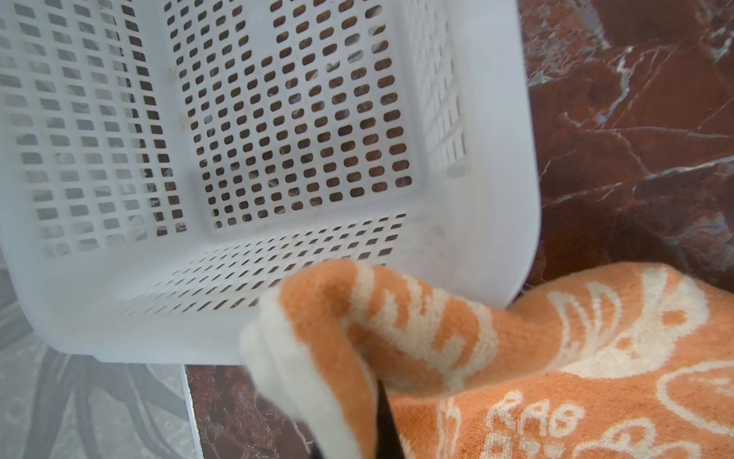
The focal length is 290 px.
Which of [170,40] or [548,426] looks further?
[170,40]

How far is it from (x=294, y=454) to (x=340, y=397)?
24.8 centimetres

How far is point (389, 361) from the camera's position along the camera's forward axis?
77mm

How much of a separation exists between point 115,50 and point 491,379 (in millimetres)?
293

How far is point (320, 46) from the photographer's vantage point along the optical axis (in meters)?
0.18

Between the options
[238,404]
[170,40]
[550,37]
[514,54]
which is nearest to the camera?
[514,54]

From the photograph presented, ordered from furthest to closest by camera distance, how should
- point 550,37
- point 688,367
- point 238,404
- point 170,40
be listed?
1. point 238,404
2. point 170,40
3. point 550,37
4. point 688,367

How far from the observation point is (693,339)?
0.391ft

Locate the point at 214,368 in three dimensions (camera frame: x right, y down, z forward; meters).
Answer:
(-0.146, 0.123, 0.272)

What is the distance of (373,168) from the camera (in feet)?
0.61

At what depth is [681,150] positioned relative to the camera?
0.14m

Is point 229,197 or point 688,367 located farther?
point 229,197

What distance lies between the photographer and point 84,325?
171 millimetres

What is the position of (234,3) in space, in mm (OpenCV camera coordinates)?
(-93, -148, 199)

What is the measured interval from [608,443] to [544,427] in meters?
0.03

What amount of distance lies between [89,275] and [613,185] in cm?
31.2

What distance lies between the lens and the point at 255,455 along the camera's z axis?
269 millimetres

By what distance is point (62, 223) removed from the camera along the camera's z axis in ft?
0.57

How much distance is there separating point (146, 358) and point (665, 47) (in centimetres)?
29.0

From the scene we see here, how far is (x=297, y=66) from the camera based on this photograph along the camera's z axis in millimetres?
191

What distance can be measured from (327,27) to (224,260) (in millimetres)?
159

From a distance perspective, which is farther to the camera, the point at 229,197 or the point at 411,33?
the point at 229,197

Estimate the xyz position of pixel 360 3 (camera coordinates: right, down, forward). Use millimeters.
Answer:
(-4, -126, 171)
